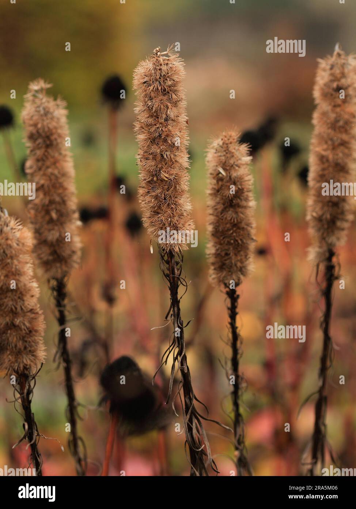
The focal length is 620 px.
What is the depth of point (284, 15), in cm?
67.6
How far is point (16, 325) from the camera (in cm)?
47.4
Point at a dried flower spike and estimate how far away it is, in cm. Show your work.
Location: (232, 252)
Opposite edges: (227, 132), (239, 473)
Span in the image = √((239 − 227)² + (473 − 132)²) = 341 px
Actual span ≈ 27.7 cm
Depth = focal length × actual span / span in the image = 620 × 27.7 / 341 = 50.4 cm
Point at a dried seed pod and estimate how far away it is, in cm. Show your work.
Location: (162, 146)
Opposite edges: (158, 48), (168, 250)
Span in the image = √((168 − 158)² + (250 − 48)²) = 202 px
Actual span ≈ 14.9 cm
Depth = focal length × actual span / span in the image = 620 × 14.9 / 202 = 45.7 cm
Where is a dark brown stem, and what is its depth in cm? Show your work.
Location: (110, 236)
Opposite edges: (108, 360), (112, 108)
Span in the image = √((112 − 108)² + (360 − 108)²) = 252 px
Actual span ≈ 28.3 cm
Depth = focal length × actual span / span in the image = 620 × 28.3 / 252 = 69.6 cm
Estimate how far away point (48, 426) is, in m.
0.711
